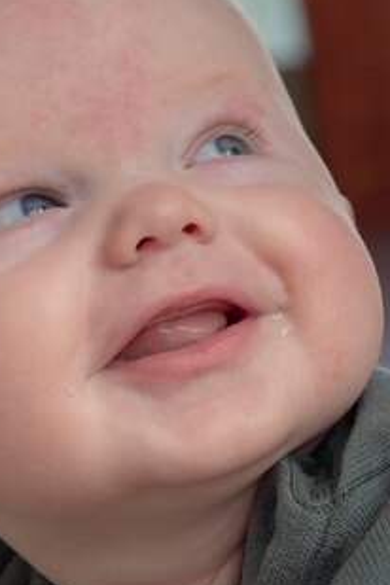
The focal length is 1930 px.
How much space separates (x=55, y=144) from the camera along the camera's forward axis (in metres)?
0.73

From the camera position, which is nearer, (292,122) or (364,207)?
(292,122)

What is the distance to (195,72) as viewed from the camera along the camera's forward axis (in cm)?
76

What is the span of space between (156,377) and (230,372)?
0.03 meters

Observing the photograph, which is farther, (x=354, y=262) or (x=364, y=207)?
(x=364, y=207)

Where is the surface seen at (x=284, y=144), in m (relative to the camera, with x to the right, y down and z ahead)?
(0.04, -0.06, 0.79)

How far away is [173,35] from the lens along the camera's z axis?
76 cm

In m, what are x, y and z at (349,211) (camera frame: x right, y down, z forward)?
(0.06, -0.03, 0.81)

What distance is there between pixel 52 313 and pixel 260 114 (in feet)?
0.45

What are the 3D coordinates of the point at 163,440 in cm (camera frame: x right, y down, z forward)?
(-1, 5, 68)

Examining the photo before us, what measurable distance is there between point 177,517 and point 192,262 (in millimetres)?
106

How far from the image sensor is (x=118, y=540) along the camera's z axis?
75 centimetres

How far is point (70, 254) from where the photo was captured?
705 millimetres

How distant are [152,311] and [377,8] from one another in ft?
13.4

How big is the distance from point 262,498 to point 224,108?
153mm

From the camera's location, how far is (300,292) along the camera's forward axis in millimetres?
723

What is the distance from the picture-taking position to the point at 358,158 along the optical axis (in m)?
4.68

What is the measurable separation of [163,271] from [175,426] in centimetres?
6

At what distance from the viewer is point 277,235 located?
0.72m

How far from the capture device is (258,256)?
0.72 meters
